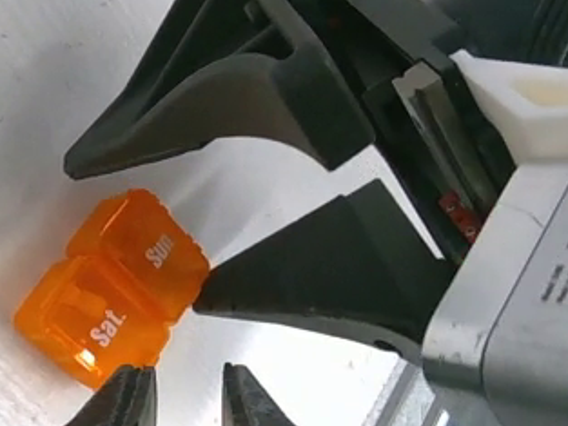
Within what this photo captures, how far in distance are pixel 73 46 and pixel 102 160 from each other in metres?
0.06

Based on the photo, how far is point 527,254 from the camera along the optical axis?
99 mm

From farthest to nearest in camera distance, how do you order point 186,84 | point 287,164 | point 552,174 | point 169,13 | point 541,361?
point 287,164, point 169,13, point 186,84, point 552,174, point 541,361

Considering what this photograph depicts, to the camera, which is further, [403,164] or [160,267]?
[160,267]

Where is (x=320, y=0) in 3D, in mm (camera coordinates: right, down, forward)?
(8, -53, 191)

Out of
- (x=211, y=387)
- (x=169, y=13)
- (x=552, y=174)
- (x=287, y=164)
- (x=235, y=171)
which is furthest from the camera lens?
(x=287, y=164)

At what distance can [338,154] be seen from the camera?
129 millimetres

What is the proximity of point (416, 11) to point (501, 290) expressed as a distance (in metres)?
0.08

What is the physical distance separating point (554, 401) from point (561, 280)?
0.051 ft

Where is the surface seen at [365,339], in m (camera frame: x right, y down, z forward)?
(0.024, 0.038, 0.214)

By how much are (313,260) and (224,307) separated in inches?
1.34

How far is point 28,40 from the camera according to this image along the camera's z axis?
224mm

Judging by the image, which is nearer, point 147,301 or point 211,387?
point 147,301

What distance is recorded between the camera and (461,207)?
154mm

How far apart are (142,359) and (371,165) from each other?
172 millimetres

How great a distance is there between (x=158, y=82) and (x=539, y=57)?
0.09 meters

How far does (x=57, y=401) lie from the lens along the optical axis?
8.31 inches

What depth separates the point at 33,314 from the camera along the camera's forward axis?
19.3 cm

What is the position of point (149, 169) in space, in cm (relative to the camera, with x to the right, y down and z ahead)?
(-4.8, -1.5, 25.2)

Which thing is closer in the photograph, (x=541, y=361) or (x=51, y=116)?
(x=541, y=361)

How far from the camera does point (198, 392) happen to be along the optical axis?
0.25 m

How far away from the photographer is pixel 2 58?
0.22 m

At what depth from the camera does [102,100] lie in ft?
0.79
